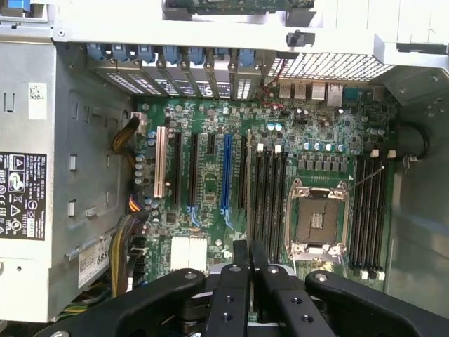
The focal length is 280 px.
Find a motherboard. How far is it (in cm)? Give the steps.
Location: (290, 175)
Opposite edges: (134, 179), (391, 189)
Size in pixels = √((391 - 134)² + (189 - 179)²) = 257 px
Real size ≈ 31.7 cm
Depth = focal length × real size / size in pixels = 280 × 31.7 / 257 = 34.5 cm
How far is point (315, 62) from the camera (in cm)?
24.8
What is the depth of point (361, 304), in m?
0.09
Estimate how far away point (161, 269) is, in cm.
35.1
